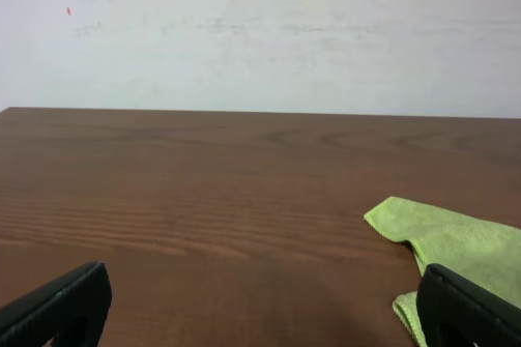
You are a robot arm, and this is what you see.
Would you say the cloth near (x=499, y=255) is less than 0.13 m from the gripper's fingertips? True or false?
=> false
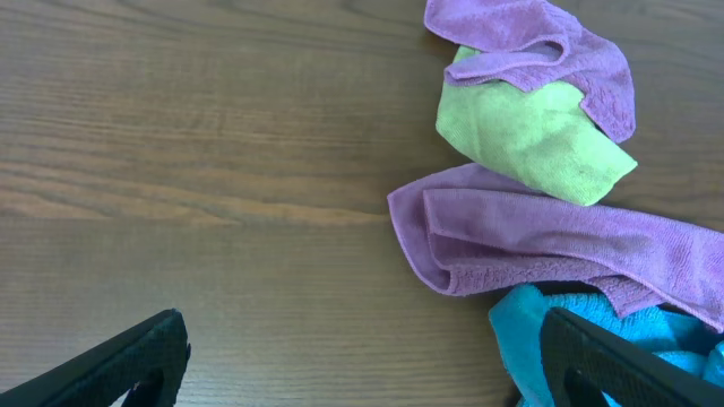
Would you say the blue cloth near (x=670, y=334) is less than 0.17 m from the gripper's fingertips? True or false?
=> false
